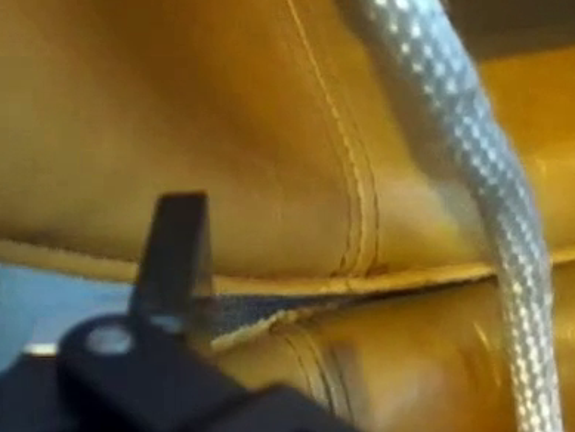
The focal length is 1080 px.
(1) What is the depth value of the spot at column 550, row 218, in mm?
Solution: Approximately 337 mm.
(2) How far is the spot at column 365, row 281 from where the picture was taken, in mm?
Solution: That's 321 mm.
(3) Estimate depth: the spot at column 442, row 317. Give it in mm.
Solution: Approximately 336 mm.
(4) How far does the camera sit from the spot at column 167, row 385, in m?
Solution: Roughly 0.111 m.
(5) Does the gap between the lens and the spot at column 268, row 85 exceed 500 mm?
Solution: No.
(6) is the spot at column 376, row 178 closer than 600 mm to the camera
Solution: Yes.
